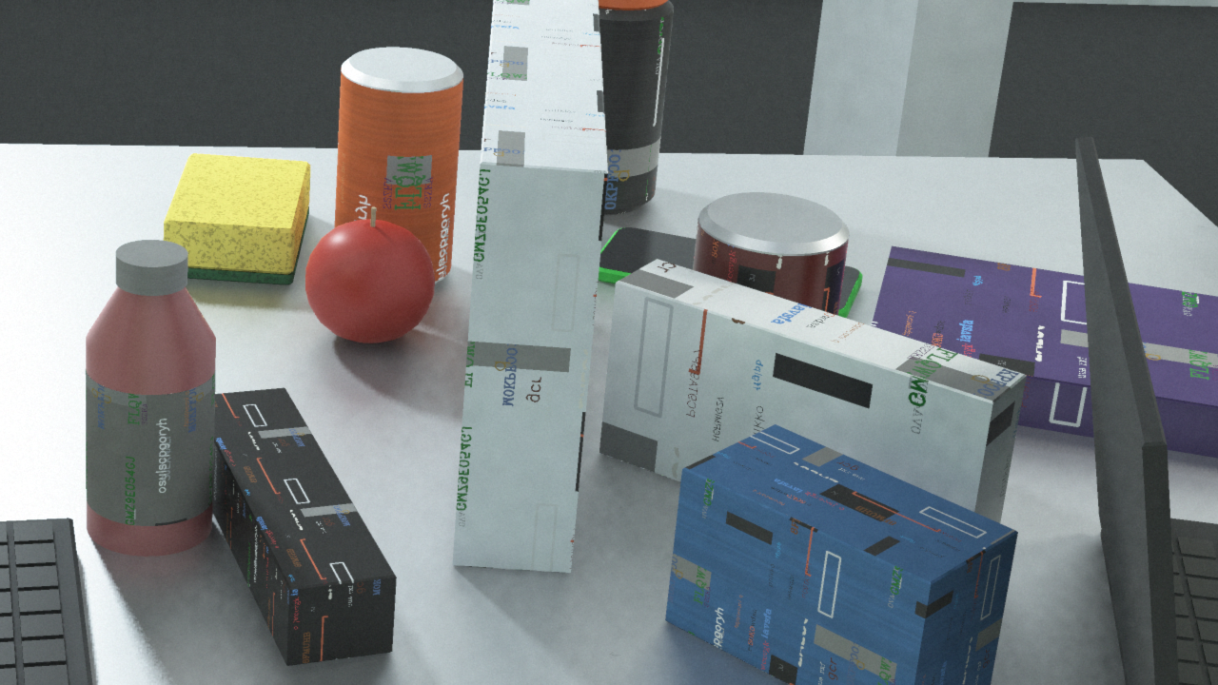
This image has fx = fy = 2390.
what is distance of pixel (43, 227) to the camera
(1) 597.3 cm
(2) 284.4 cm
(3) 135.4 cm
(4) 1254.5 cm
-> (3)
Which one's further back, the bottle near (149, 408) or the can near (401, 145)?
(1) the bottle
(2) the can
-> (2)
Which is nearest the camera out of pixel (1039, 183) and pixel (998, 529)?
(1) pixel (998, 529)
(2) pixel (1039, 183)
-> (1)
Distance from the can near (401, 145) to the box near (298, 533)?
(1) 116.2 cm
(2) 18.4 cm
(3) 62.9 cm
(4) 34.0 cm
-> (4)
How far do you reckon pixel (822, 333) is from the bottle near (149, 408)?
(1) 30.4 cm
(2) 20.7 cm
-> (1)
